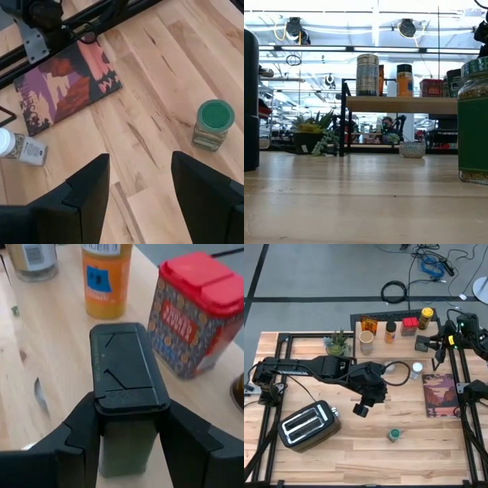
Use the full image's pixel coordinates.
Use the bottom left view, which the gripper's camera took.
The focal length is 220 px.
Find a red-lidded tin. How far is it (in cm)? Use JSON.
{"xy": [199, 311], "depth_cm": 14.5}
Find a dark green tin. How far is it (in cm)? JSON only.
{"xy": [124, 390], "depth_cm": 8.9}
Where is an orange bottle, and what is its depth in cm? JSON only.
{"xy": [107, 274], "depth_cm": 19.6}
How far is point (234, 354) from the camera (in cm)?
21.5
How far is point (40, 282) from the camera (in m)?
0.28
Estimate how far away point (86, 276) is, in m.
0.21
